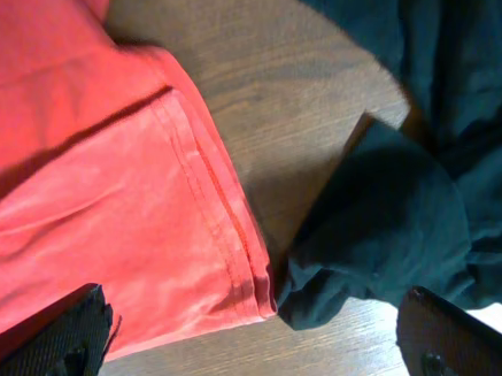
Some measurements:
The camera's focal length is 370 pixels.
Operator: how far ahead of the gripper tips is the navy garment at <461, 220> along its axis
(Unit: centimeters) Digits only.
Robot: 9.9
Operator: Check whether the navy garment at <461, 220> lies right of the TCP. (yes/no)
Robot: Yes
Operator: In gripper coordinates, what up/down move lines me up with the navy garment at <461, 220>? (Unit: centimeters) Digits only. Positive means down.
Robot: 3.8
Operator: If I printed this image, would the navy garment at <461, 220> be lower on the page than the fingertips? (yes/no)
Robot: No
